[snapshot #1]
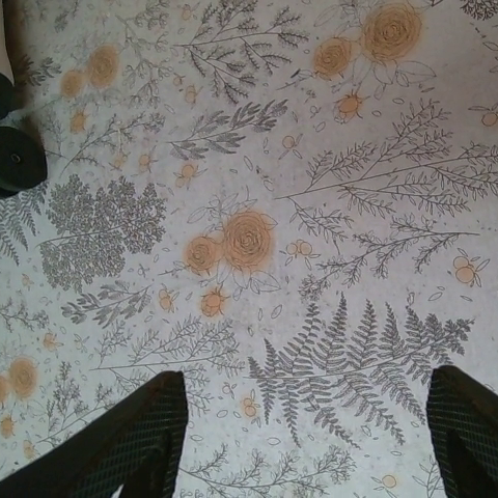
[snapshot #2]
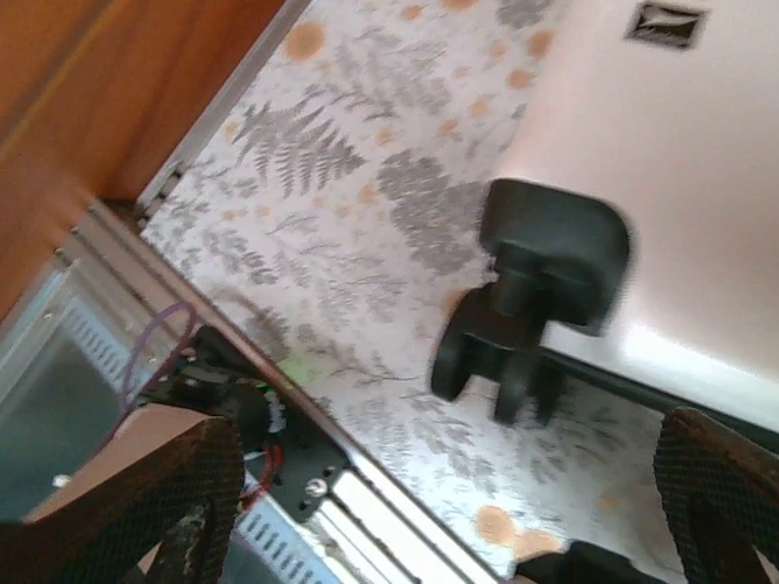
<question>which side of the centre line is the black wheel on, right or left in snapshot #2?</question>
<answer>right</answer>
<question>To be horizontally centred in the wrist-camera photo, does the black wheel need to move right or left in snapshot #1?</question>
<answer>right</answer>
